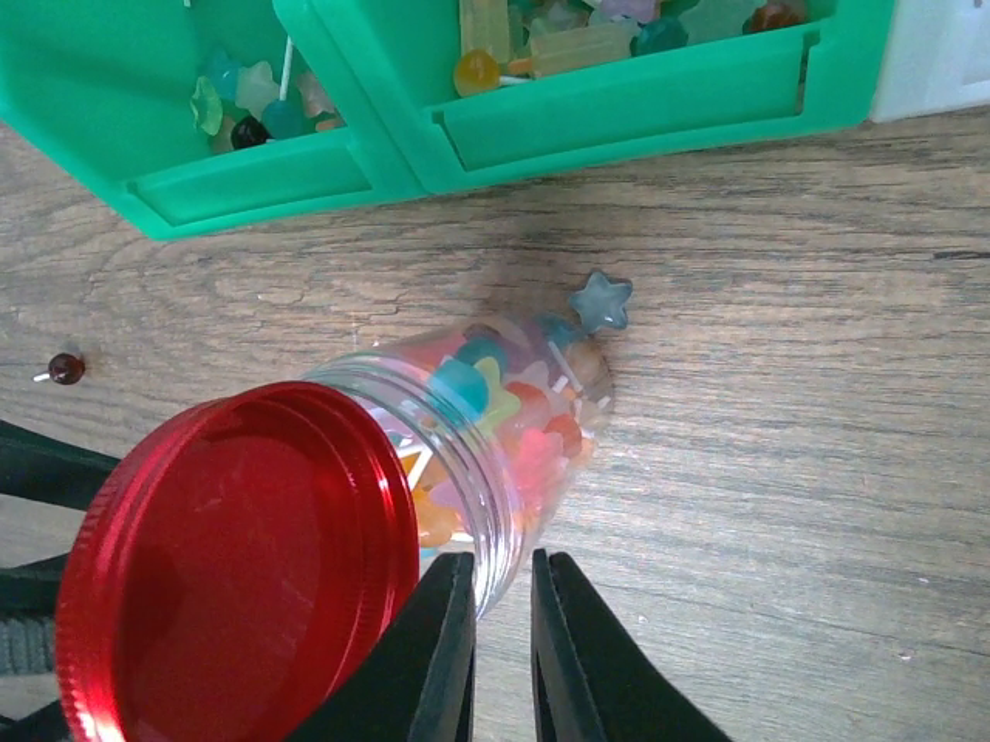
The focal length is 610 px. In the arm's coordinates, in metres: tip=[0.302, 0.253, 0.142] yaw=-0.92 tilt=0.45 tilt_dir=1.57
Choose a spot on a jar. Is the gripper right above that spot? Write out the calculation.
Jar: at (492, 405)
Spot straight below the gripper: (630, 412)
Offset right in the picture ≈ -0.018 m
Offset up in the picture ≈ 0.020 m
Picture right, in the arm's axes = (cos(yaw), sin(yaw)) = (cos(-0.92), sin(-0.92)) = (0.606, -0.796)
Picture up, in the arm's axes = (-sin(yaw), cos(yaw)) = (0.796, 0.606)
Move = offset right × picture right + offset up × picture up = -0.018 × (0.606, -0.796) + 0.020 × (0.796, 0.606) = (0.005, 0.026) m
New position = tip + move = (0.302, 0.253) + (0.005, 0.026) = (0.307, 0.279) m
Distance to move = √(0.005² + 0.026²) = 0.026 m
Lined up (within 0.02 m)? 0.026 ≥ 0.02, so no
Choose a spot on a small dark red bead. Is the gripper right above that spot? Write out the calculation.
Small dark red bead: at (67, 370)
Spot straight below the gripper: (630, 412)
Offset right in the picture ≈ -0.275 m
Offset up in the picture ≈ -0.001 m
Picture right, in the arm's axes = (cos(yaw), sin(yaw)) = (cos(-0.92), sin(-0.92)) = (0.606, -0.796)
Picture up, in the arm's axes = (-sin(yaw), cos(yaw)) = (0.796, 0.606)
Move = offset right × picture right + offset up × picture up = -0.275 × (0.606, -0.796) + (-0.001) × (0.796, 0.606) = (-0.167, 0.218) m
New position = tip + move = (0.302, 0.253) + (-0.167, 0.218) = (0.135, 0.471) m
Distance to move = √((-0.167)² + 0.218²) = 0.275 m
Lined up (within 0.02 m)? 0.275 ≥ 0.02, so no
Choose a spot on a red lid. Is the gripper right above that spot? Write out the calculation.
Red lid: at (242, 565)
Spot straight below the gripper: (630, 412)
Offset right in the picture ≈ -0.040 m
Offset up in the picture ≈ 0.002 m
Picture right, in the arm's axes = (cos(yaw), sin(yaw)) = (cos(-0.92), sin(-0.92)) = (0.606, -0.796)
Picture up, in the arm's axes = (-sin(yaw), cos(yaw)) = (0.796, 0.606)
Move = offset right × picture right + offset up × picture up = -0.040 × (0.606, -0.796) + 0.002 × (0.796, 0.606) = (-0.023, 0.033) m
New position = tip + move = (0.302, 0.253) + (-0.023, 0.033) = (0.279, 0.286) m
Distance to move = √((-0.023)² + 0.033²) = 0.040 m
Lined up (within 0.02 m)? 0.040 ≥ 0.02, so no
